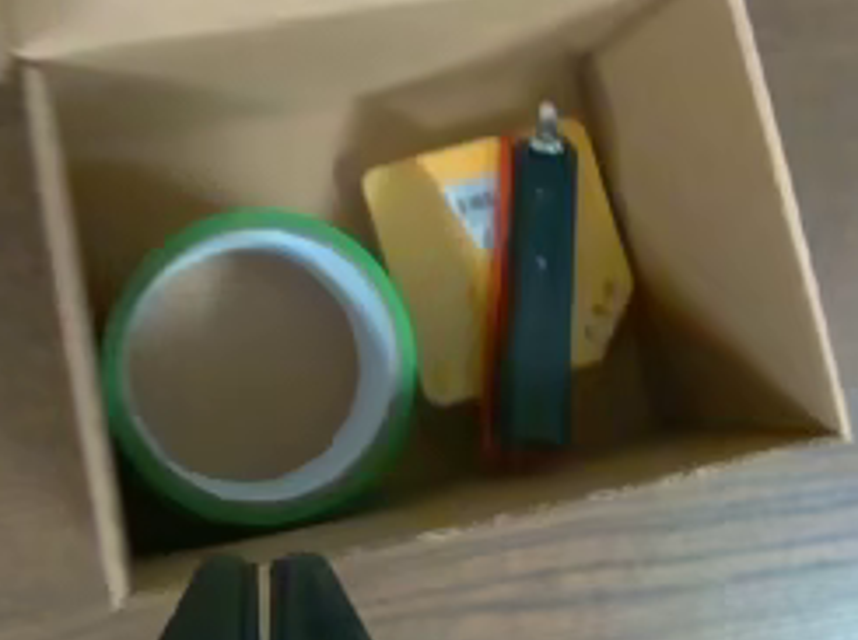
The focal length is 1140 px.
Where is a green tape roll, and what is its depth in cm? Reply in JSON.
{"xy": [295, 498], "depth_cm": 32.0}
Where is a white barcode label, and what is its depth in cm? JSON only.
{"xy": [474, 190], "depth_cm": 37.2}
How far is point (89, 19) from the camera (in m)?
0.277
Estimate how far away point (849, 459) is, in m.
0.394
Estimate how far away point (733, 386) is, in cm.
33.8
